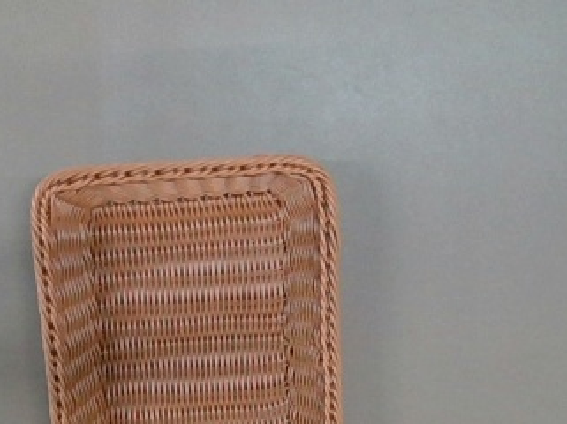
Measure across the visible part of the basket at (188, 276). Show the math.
Physical size ≈ 24.3 cm
Edges: (47, 367), (338, 346)
Size in pixels = √((338 − 47)² + (367 − 346)²) = 292 px
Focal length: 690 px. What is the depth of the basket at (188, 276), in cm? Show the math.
Distance from the camera = focal length × physical size / size in pixels = 690 × 24.3 / 292 = 57.4 cm
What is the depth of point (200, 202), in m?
0.600
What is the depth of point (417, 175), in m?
0.604
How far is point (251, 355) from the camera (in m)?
0.626
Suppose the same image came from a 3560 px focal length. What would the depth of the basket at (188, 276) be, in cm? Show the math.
Distance from the camera = focal length × physical size / size in pixels = 3560 × 24.3 / 292 = 296.3 cm
